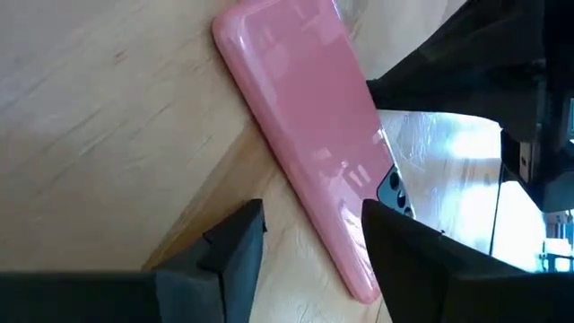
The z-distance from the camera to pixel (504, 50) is 12.6 centimetres.
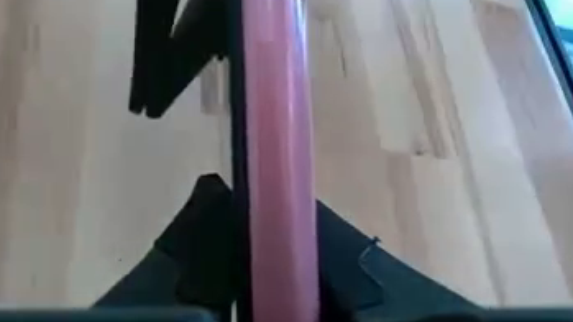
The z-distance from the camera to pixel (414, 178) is 25.6 centimetres.
